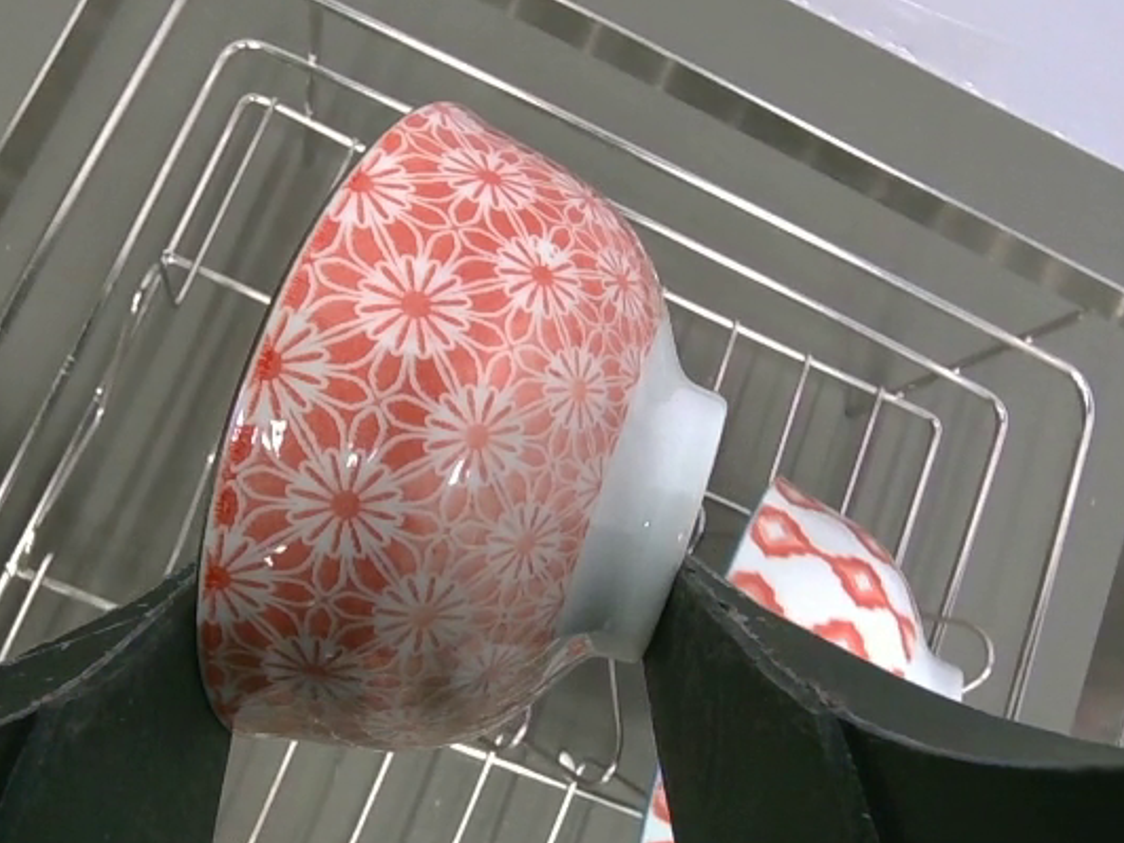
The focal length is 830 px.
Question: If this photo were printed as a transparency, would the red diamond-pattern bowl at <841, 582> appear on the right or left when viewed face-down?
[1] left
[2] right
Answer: 1

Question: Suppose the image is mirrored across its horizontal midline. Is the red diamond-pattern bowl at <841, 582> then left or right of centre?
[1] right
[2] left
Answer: 1

